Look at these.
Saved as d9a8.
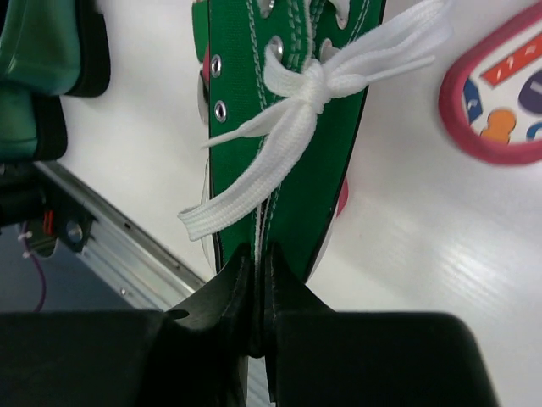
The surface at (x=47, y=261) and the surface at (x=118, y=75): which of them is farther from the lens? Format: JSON {"value": "surface at (x=47, y=261)"}
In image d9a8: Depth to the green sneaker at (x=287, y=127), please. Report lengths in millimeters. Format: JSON {"value_mm": 104}
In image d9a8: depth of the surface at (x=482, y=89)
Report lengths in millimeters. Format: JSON {"value_mm": 199}
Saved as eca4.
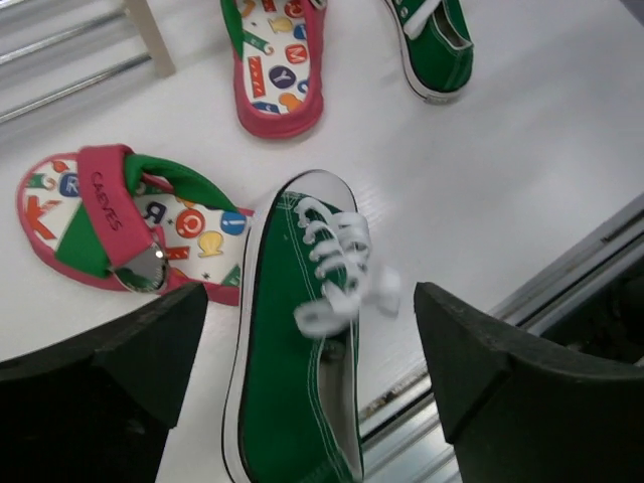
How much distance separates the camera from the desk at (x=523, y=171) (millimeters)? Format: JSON {"value_mm": 414}
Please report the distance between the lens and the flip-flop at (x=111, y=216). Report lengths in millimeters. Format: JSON {"value_mm": 291}
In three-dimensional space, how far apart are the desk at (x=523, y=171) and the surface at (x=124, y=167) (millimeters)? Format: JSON {"value_mm": 381}
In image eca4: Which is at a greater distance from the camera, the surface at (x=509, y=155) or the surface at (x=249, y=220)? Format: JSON {"value": "surface at (x=509, y=155)"}
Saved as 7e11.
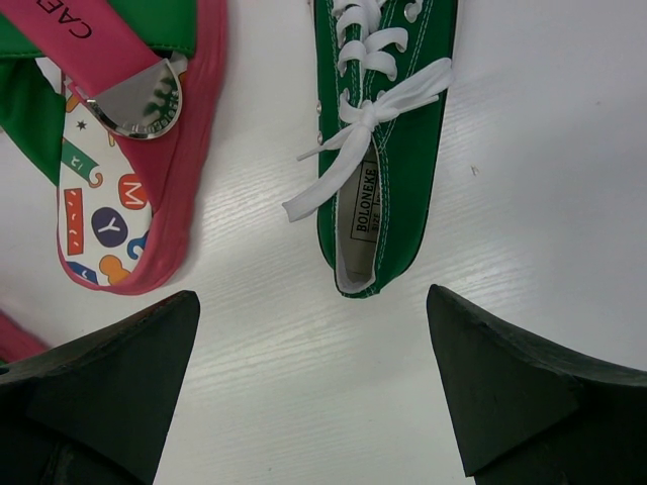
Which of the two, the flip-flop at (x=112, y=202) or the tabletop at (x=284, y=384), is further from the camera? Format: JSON {"value": "tabletop"}
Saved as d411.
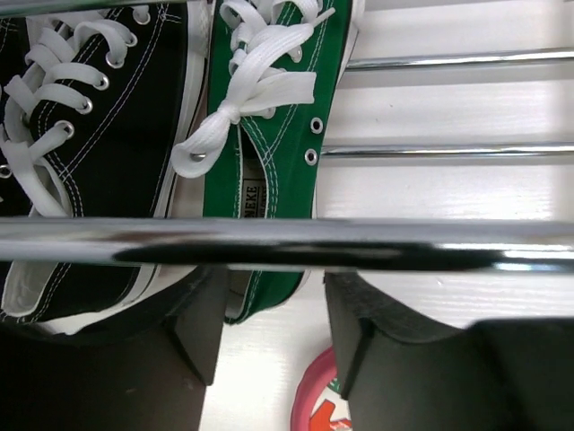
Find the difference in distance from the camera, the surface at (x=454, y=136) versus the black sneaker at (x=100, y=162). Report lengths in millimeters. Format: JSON {"value_mm": 55}
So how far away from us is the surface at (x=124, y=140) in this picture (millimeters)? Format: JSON {"value_mm": 192}
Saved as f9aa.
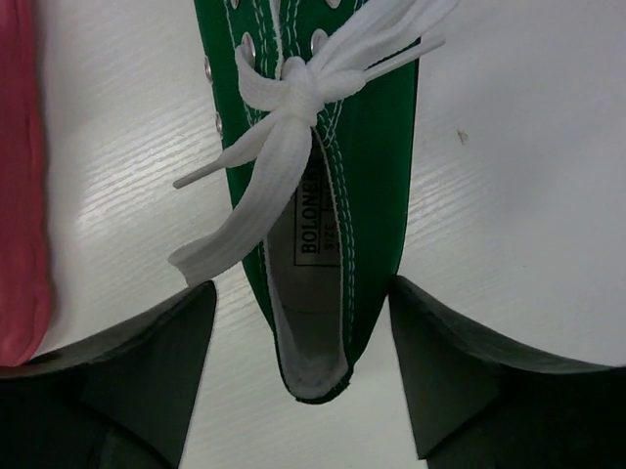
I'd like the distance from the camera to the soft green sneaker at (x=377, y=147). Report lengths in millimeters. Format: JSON {"value_mm": 128}
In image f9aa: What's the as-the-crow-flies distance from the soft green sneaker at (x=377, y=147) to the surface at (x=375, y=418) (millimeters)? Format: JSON {"value_mm": 83}
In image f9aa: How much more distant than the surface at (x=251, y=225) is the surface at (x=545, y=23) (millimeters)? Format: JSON {"value_mm": 62}
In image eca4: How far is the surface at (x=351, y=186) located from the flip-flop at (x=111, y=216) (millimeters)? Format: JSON {"value_mm": 215}
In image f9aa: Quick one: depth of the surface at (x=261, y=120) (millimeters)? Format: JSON {"value_mm": 83}
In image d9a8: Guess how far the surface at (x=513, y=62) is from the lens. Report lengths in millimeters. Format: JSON {"value_mm": 189}
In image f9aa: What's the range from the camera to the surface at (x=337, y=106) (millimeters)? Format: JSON {"value_mm": 112}
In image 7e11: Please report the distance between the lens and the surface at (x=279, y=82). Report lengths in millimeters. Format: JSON {"value_mm": 266}
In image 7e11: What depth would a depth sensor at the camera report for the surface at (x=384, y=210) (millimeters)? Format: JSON {"value_mm": 216}
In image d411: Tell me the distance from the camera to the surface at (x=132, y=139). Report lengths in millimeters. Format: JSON {"value_mm": 195}
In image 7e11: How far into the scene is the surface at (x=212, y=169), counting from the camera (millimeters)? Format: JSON {"value_mm": 280}
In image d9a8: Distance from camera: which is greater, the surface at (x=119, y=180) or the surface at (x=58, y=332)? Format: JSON {"value": "surface at (x=119, y=180)"}
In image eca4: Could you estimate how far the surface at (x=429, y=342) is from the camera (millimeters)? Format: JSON {"value_mm": 132}
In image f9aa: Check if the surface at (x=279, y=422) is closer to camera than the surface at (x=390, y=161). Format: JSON {"value": false}
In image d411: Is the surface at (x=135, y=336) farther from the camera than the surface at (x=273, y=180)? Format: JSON {"value": false}
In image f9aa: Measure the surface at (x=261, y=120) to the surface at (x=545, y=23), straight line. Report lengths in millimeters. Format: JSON {"value_mm": 143}
